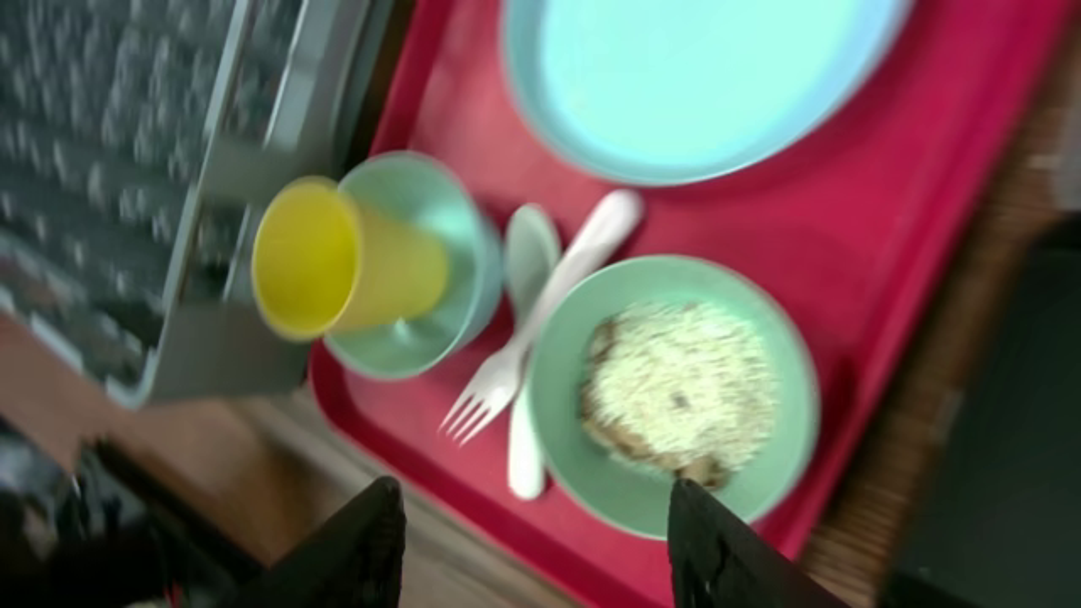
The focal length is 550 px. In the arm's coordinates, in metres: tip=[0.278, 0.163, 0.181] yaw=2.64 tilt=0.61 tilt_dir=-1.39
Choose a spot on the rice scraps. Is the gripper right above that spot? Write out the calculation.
Rice scraps: at (686, 389)
Where the gripper would land: (687, 390)
Error right in the image ≈ 0.000 m
Error up in the image ≈ 0.001 m
Image right, in the arm's axes = (cos(yaw), sin(yaw)) = (cos(2.64), sin(2.64)) = (-0.877, 0.481)
Image up, in the arm's axes = (-sin(yaw), cos(yaw)) = (-0.481, -0.877)
Move = error right · image right + error up · image up = 0.000 · (-0.877, 0.481) + 0.001 · (-0.481, -0.877) = (0.000, -0.001) m
Goal = tip + move = (0.278, 0.163) + (0.000, -0.001) = (0.278, 0.162) m
Distance to move = √(0.000² + (-0.001)²) = 0.001 m
Lined up (within 0.02 m)? 0.001 < 0.02, so yes
